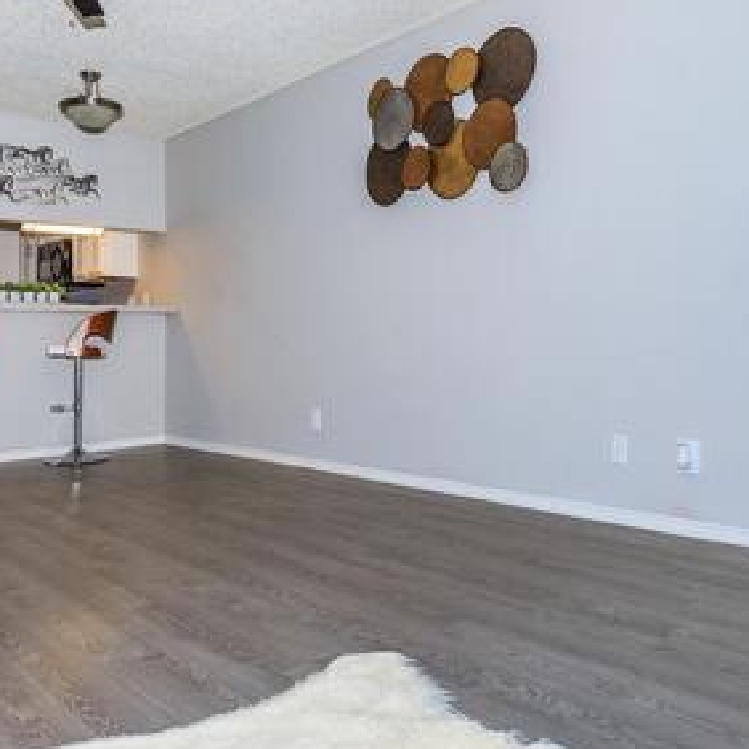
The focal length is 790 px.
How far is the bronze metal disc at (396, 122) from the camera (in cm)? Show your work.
Endpoints: (393, 87), (393, 149)
Actual size ≈ 34.8 cm
Apparent size = 149 - 87 = 62 px
Distance = focal length × actual size / apparent size = 790 × 34.8 / 62 = 443.4 cm
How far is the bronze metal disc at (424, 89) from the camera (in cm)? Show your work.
Endpoints: (418, 59), (422, 121)
Actual size ≈ 33.3 cm
Apparent size = √((422 - 418)² + (121 - 59)²) = 62 px
Distance = focal length × actual size / apparent size = 790 × 33.3 / 62 = 424.3 cm
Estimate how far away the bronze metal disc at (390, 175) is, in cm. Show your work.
Endpoints: (388, 149), (382, 206)
Actual size ≈ 32.6 cm
Apparent size = √((388 - 382)² + (206 - 149)²) = 57 px
Distance = focal length × actual size / apparent size = 790 × 32.6 / 57 = 451.8 cm
